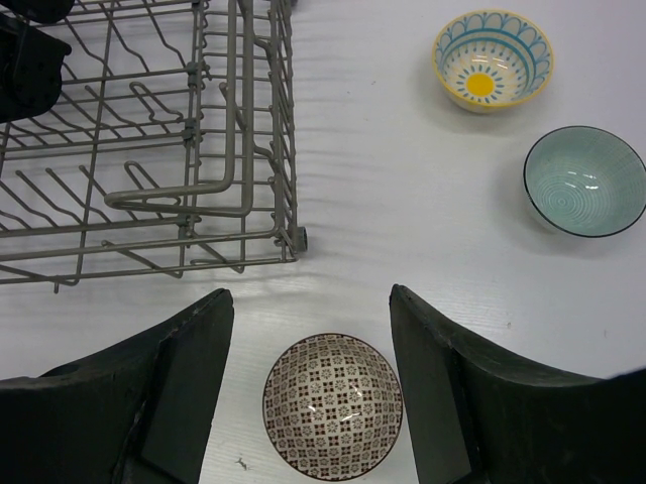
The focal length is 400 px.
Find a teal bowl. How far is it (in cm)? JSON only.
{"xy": [584, 182], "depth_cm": 40.1}
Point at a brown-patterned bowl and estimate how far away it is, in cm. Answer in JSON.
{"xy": [333, 405], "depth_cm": 36.9}
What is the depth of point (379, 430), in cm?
34.3
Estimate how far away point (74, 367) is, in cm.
7.9
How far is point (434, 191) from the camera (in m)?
0.434
